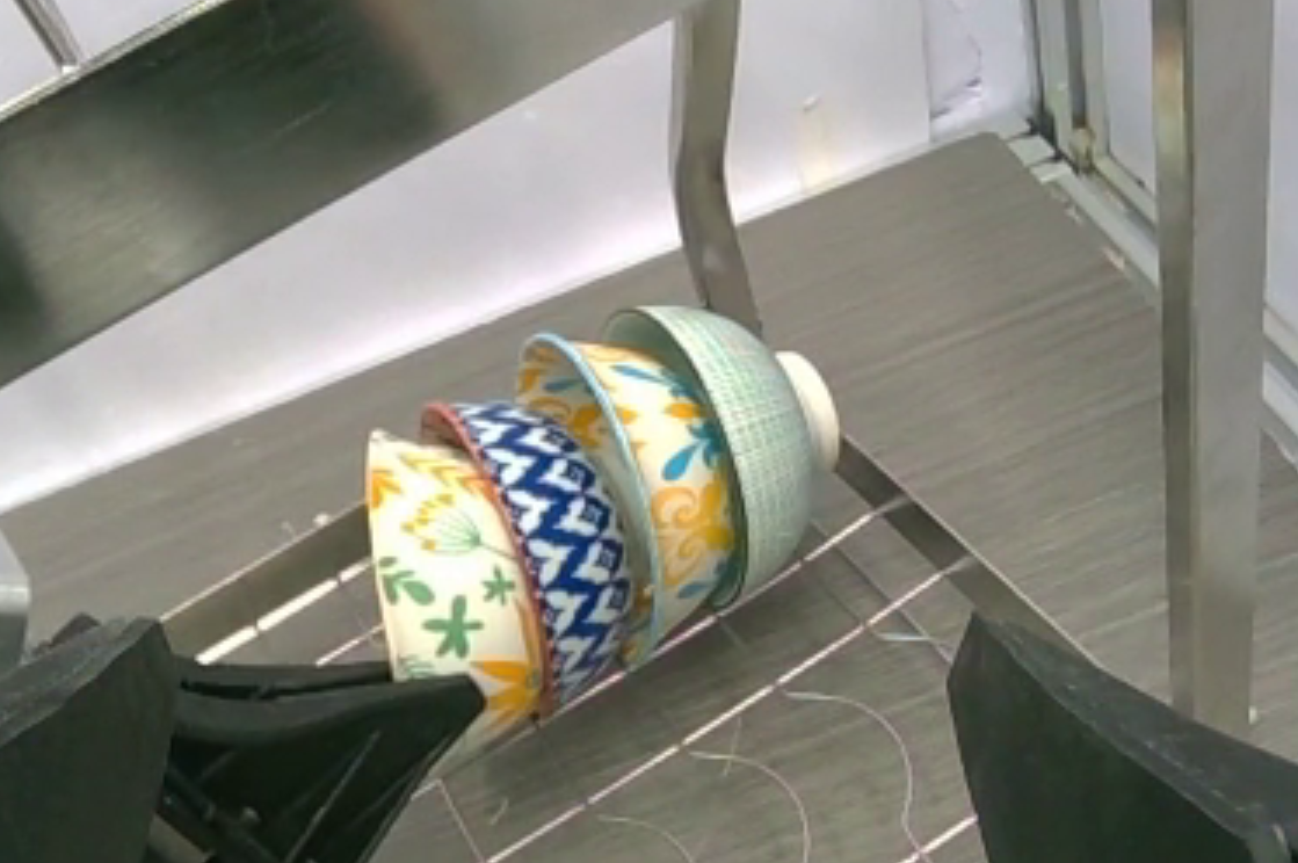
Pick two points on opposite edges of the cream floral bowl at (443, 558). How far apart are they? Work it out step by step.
True size: about 4.6 cm
Edges: (381, 600), (524, 571)
Apparent size = sqrt((524 - 381)^2 + (600 - 571)^2) = 146 px
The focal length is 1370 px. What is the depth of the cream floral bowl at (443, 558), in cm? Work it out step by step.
Depth = focal length * true size / apparent size = 1370 * 4.6 / 146 = 43.2 cm
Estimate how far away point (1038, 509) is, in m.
0.54
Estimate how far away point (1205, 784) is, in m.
0.10
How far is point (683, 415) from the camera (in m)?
0.44
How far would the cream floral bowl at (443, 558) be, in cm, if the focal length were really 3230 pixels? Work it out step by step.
Depth = focal length * true size / apparent size = 3230 * 4.6 / 146 = 101.8 cm
